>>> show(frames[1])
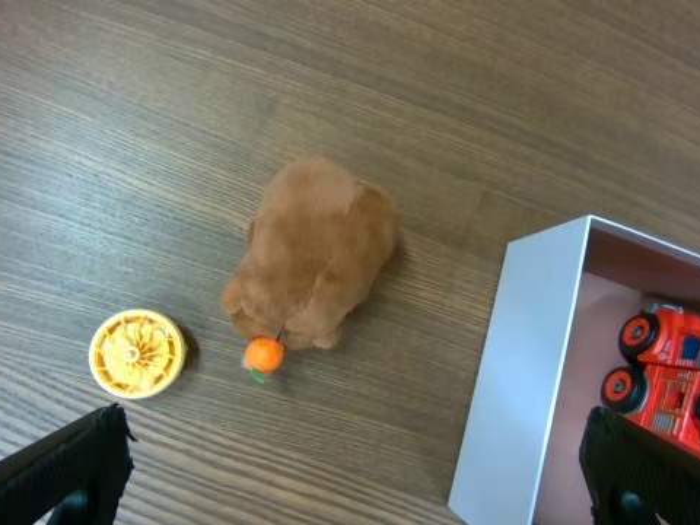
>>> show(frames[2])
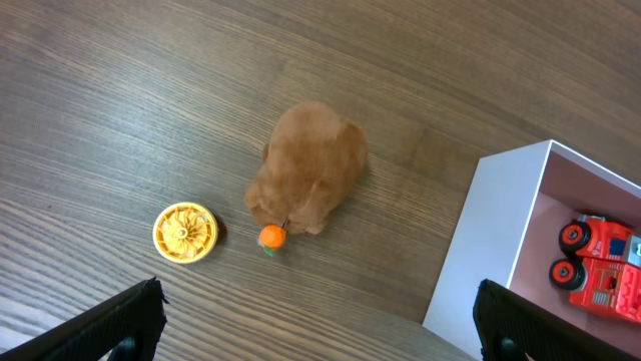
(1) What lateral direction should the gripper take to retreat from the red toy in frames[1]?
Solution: left
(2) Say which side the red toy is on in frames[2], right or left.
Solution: right
